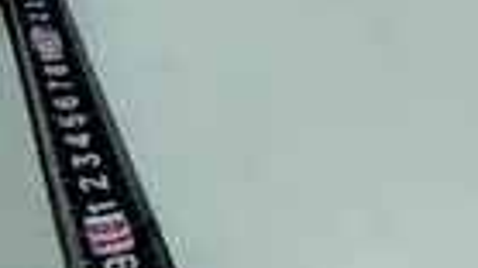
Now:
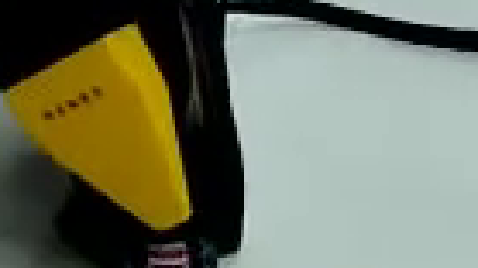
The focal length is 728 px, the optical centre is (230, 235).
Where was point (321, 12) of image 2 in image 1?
out of view
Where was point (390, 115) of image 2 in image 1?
out of view
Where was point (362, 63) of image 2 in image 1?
out of view
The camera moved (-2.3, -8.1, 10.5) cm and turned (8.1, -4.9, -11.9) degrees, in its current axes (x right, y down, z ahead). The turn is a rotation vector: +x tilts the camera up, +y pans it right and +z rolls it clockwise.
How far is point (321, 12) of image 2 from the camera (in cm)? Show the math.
Match in image 1: out of view, so can't triangulate
Estimated depth ≈ 30.3 cm
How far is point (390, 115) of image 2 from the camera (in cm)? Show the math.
Match in image 1: out of view, so can't triangulate
Estimated depth ≈ 24.8 cm
